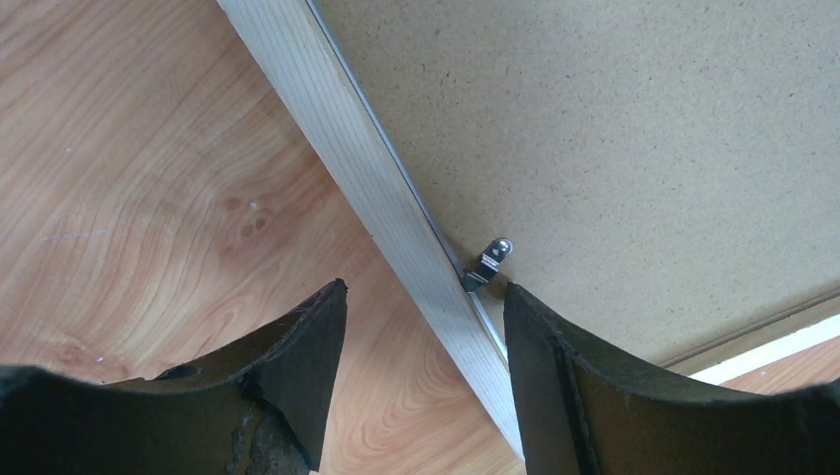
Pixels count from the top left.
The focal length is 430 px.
Query: Does the hand's line of travel pass the small metal clip at a distance of 3.8 cm or less?
Result: yes
Query: Range to the small metal clip? A rough figure will do.
Result: 15 cm
